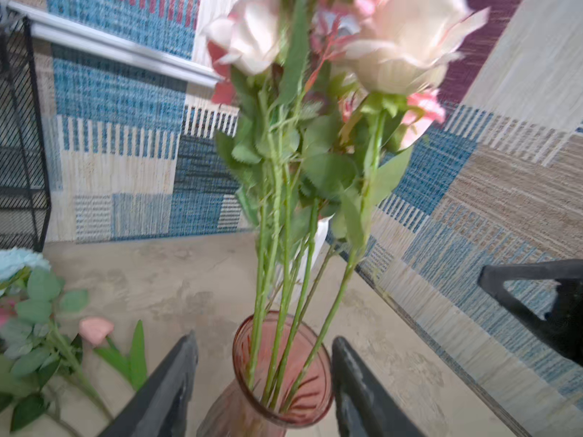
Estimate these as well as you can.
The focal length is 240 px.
The spot at (148, 206) closer than 1000 mm to the lens?
Yes
Is the spot at (404, 299) or the spot at (69, 386) the nearer one?
It's the spot at (69, 386).
Need depth of the spot at (89, 365) from the camera.
Around 333 mm.
Measured from the camera, is the spot at (433, 164) farther than the spot at (446, 40)?
Yes
Tell me the distance from the viewpoint to the spot at (30, 65).
303 mm.
